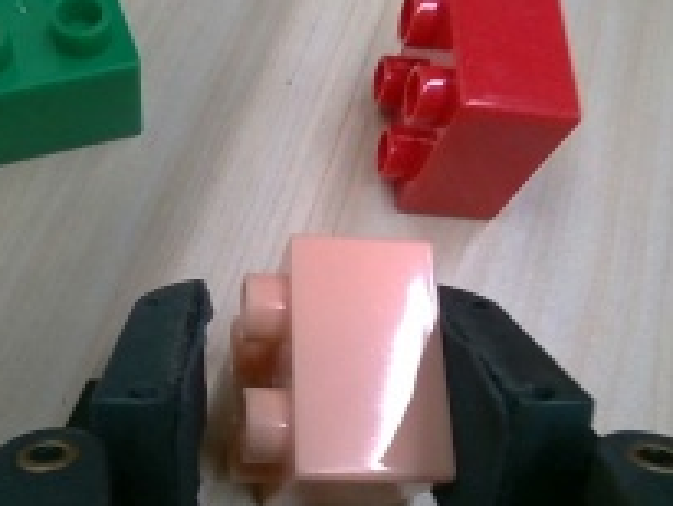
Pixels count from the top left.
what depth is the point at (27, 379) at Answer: From the viewpoint of this photo, the point at (27, 379) is 11 centimeters away.
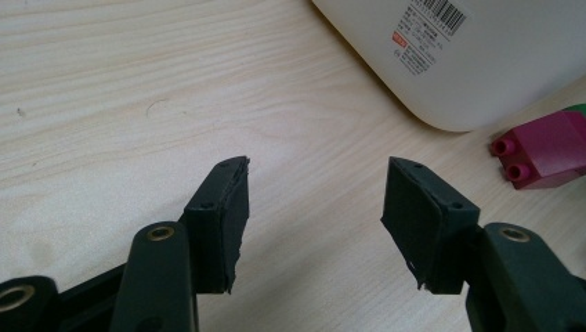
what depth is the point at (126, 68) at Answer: From the viewpoint of this photo, the point at (126, 68) is 16 centimeters away.
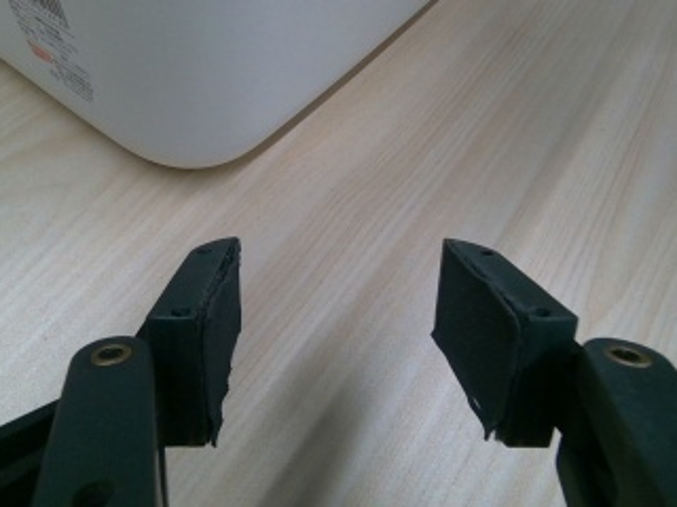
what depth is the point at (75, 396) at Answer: From the viewpoint of this photo, the point at (75, 396) is 6 centimeters away.
